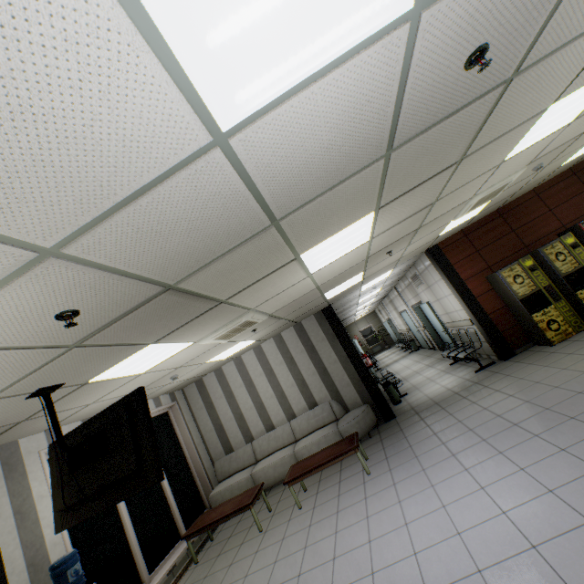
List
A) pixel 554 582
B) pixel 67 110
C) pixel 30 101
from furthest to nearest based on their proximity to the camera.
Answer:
1. pixel 554 582
2. pixel 67 110
3. pixel 30 101

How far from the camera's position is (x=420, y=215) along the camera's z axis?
4320 millimetres

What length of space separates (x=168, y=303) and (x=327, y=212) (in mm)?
1655

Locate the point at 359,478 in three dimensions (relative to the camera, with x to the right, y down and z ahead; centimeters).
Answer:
(121, 337, 528)

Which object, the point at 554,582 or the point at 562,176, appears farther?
the point at 562,176

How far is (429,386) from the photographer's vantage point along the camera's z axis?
832 cm

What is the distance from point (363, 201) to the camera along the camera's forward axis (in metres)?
2.79

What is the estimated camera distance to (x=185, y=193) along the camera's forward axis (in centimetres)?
153

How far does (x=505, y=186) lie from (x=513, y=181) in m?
0.14

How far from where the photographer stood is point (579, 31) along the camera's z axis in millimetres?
2010

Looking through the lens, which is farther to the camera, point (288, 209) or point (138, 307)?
point (138, 307)

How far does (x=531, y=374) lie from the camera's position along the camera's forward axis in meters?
5.60

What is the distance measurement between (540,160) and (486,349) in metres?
4.81

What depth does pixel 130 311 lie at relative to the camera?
8.06 ft

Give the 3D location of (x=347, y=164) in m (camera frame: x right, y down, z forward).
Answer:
(0.39, -0.90, 2.06)

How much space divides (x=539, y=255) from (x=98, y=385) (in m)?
8.91

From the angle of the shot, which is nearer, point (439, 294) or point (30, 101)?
point (30, 101)

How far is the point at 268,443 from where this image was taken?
7.69m

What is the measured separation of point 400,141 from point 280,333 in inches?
261

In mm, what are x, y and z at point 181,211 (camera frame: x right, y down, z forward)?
(-620, -452, 1634)

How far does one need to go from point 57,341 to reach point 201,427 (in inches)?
276

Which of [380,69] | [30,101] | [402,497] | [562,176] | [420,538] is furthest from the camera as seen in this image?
[562,176]

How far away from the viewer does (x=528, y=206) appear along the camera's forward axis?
7.50m
